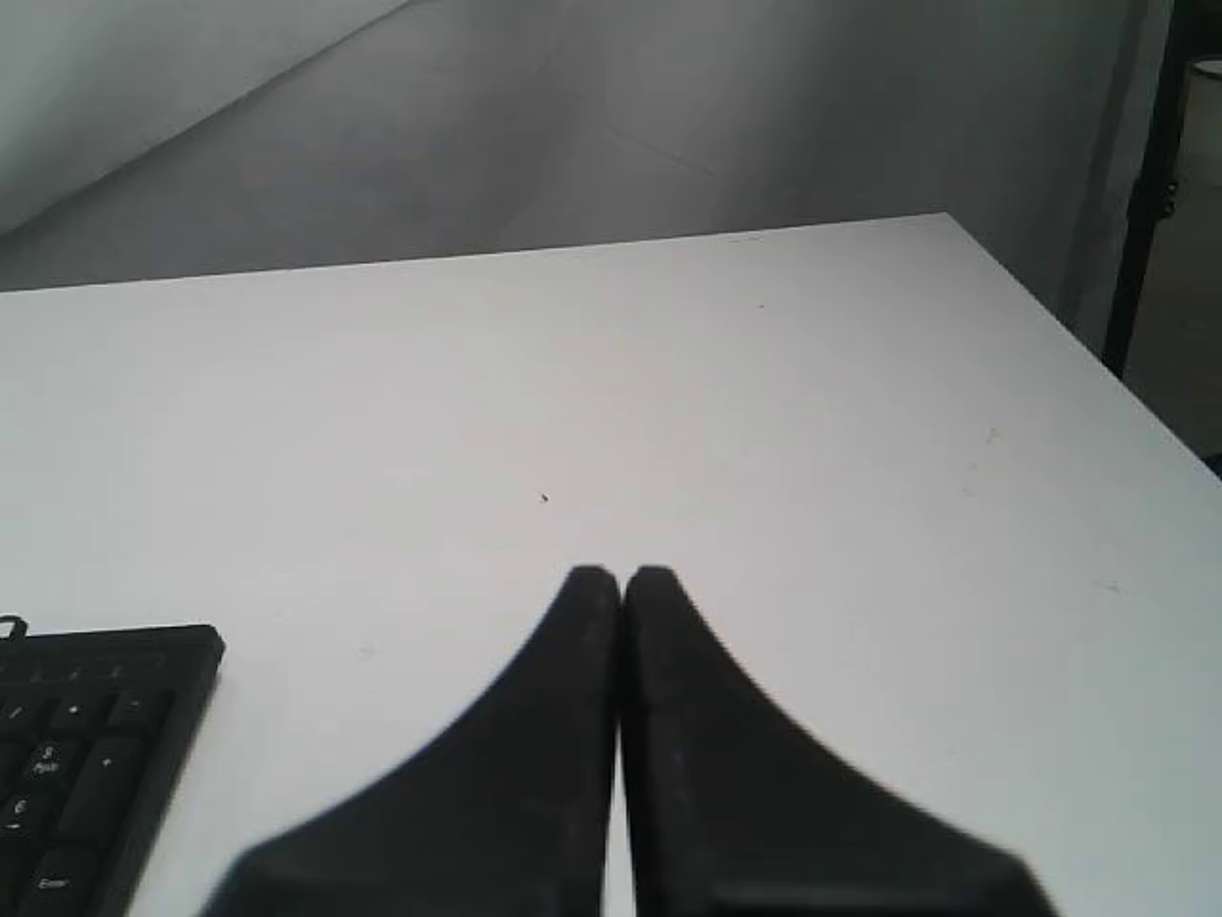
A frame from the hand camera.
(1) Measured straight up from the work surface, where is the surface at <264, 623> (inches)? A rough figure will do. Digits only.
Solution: 0
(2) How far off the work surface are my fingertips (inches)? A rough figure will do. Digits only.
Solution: 7
